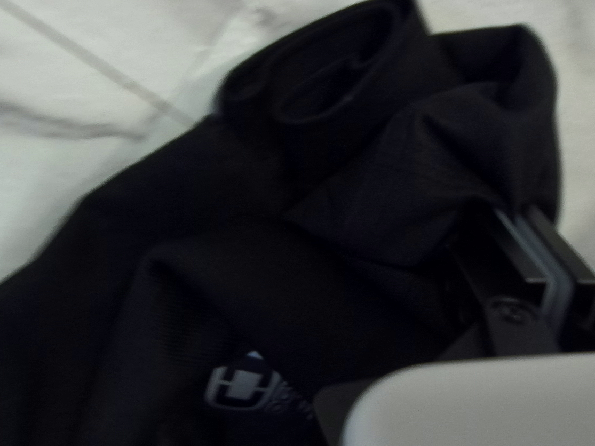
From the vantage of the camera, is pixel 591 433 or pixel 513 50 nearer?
pixel 591 433

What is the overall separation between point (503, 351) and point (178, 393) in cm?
12.0

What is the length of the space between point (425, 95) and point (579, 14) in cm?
12.4

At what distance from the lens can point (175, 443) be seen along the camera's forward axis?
0.657 feet

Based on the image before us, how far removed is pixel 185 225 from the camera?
0.184m

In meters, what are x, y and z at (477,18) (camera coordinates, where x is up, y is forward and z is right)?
(0.078, 0.219, 0.068)

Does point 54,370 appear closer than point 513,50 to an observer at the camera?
No

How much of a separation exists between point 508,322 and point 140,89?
0.126 m

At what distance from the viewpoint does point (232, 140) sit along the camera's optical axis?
0.176 m

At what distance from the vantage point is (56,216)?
0.182 metres

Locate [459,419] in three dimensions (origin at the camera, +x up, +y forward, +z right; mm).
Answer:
(-25, 73, 21)

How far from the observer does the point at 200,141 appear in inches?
6.90

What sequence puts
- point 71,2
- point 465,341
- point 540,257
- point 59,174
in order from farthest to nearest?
point 59,174
point 71,2
point 540,257
point 465,341

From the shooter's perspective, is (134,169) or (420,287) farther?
(134,169)

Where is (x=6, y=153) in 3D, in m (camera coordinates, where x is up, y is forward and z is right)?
(0.021, 0.165, -0.088)

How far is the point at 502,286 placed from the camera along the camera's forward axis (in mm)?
126

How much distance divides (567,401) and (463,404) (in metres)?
0.013

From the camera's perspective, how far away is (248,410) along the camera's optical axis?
0.206m

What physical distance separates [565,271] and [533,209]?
2.8 cm

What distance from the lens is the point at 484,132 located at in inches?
5.80

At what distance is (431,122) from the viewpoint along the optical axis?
15.2cm

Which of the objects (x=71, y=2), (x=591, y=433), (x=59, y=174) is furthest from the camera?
(x=59, y=174)
